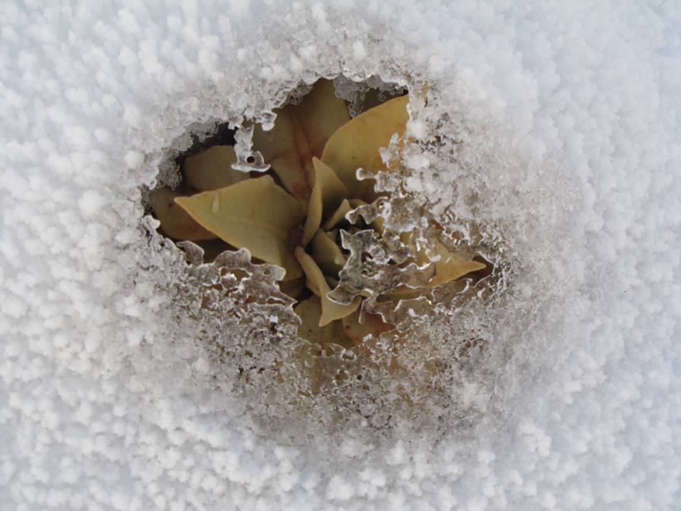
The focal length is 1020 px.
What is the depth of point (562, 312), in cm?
28.5
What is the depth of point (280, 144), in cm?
30.9
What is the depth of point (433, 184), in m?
0.283
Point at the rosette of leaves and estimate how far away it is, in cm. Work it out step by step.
Position in the image: (303, 205)
Opposite edges: (203, 151), (439, 284)
Size in pixels = sqrt((439 - 203)**2 + (284 - 151)**2) = 271 px
True size ~ 8.0 cm
Depth = focal length * true size / size in pixels = 1020 * 8.0 / 271 = 30.1 cm
